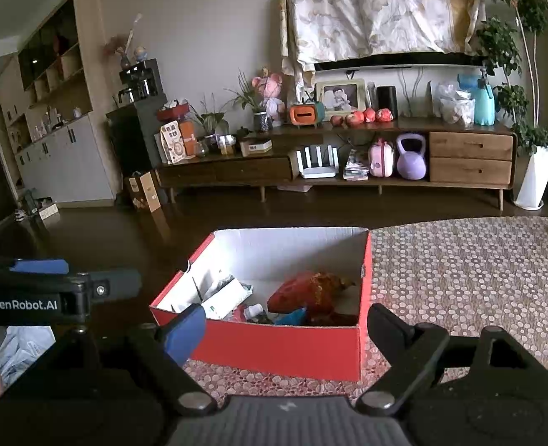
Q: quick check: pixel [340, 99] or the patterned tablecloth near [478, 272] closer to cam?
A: Pretty sure it's the patterned tablecloth near [478, 272].
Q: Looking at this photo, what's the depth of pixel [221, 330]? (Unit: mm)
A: Maybe 361 mm.
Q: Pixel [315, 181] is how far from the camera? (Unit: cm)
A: Pixel [315, 181] sits about 196.8 cm away.
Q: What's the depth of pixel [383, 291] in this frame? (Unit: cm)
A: 49.6 cm.
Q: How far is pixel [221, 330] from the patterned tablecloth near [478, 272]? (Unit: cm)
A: It's about 44.8 cm.
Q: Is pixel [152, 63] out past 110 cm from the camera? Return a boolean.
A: True
